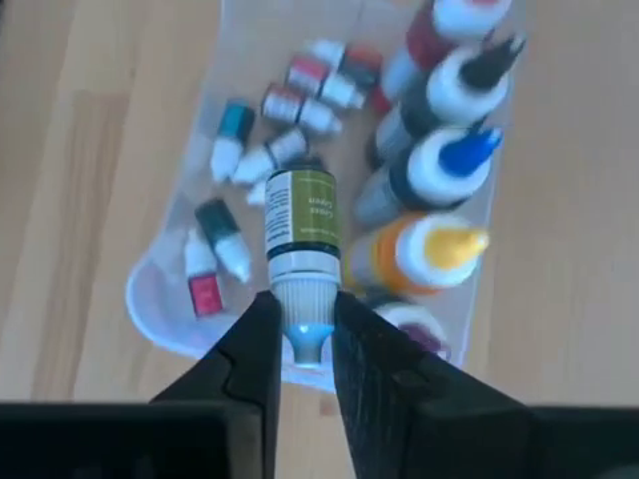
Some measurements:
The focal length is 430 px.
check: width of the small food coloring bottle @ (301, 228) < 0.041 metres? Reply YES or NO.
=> YES
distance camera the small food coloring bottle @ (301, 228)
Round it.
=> ~10 centimetres
